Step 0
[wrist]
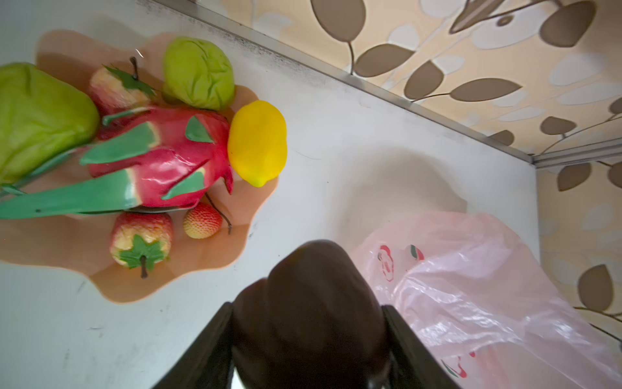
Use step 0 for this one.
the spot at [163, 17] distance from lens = 29 cm.
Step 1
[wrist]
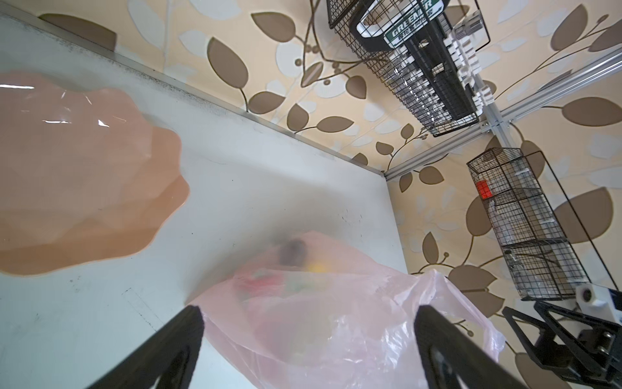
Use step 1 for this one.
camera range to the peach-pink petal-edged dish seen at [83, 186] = 31 cm.
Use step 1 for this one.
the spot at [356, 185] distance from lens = 79 cm.
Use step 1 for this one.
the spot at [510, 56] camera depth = 53 cm.
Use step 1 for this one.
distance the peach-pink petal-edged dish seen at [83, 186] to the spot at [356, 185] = 69 cm.
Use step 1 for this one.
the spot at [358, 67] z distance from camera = 52 cm.
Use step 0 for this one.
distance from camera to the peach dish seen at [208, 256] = 24 cm.
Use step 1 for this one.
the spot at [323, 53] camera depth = 47 cm.
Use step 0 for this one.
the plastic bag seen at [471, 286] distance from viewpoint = 24 cm.
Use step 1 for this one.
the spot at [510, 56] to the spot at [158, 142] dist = 80 cm.
